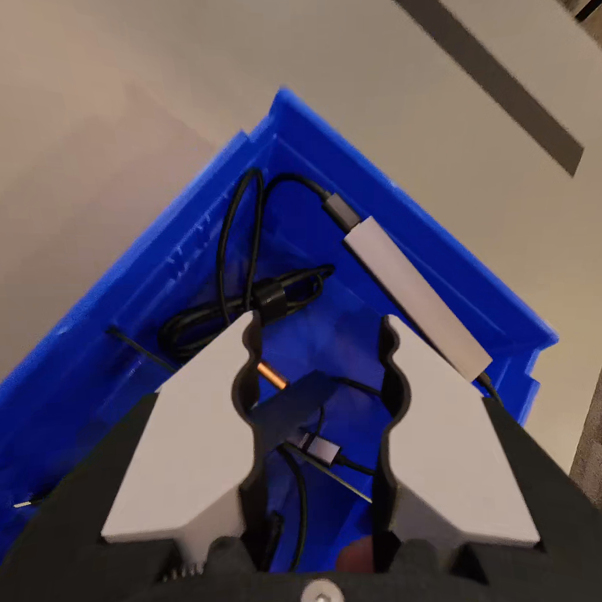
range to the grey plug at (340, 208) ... 206 millimetres
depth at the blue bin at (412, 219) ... 211 millimetres
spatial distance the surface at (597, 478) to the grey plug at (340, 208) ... 1554 millimetres
